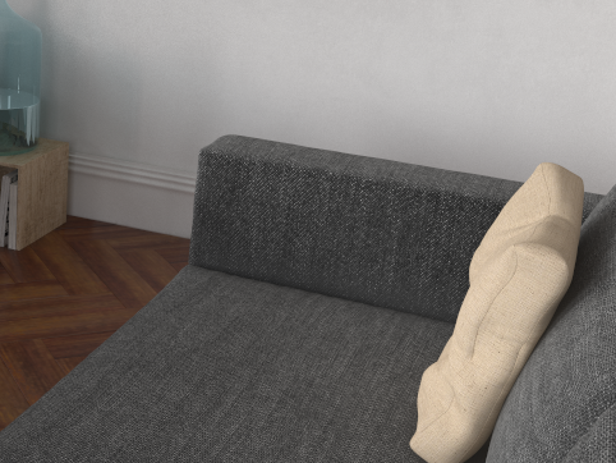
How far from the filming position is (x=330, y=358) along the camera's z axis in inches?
90.1

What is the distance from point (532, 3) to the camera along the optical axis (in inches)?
137

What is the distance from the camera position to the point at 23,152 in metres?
3.73

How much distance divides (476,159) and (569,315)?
189 centimetres

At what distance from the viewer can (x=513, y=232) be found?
2.04 metres

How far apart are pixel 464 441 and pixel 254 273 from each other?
0.95 m

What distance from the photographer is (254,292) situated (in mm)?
2572

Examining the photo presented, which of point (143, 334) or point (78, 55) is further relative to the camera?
point (78, 55)

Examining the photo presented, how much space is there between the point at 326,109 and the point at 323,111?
0.5 inches

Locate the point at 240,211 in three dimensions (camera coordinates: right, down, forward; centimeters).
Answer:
(-16, -5, 272)

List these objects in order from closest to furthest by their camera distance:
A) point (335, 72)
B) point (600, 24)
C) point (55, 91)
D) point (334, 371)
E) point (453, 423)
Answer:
1. point (453, 423)
2. point (334, 371)
3. point (600, 24)
4. point (335, 72)
5. point (55, 91)

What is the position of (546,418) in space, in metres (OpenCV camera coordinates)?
(0.32, 0.25, 1.58)

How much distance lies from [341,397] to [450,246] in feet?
1.95

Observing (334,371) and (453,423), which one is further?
(334,371)

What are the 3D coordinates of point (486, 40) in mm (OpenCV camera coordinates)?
(543, -588, 3546)

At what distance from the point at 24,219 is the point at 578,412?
256 cm

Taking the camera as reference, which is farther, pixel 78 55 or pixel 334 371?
pixel 78 55

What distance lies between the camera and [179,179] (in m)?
3.95

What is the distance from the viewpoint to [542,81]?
139 inches

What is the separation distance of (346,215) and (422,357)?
1.44 feet

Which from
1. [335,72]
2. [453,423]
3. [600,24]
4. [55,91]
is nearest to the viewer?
[453,423]

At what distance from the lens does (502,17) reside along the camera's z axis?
351cm

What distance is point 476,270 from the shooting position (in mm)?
2159
